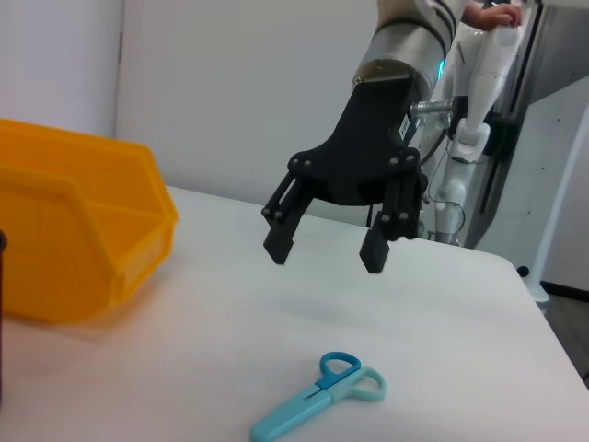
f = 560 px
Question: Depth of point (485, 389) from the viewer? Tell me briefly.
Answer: 17.4 in or so.

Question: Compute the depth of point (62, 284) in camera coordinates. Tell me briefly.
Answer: Depth: 15.9 in.

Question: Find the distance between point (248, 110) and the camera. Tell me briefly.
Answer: The depth is 31.2 in.

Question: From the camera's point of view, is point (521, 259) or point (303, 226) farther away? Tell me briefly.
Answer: Looks like point (521, 259).

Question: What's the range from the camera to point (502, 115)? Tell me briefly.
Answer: It's about 73.4 in away.

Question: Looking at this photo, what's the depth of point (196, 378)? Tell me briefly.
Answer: Depth: 15.3 in.

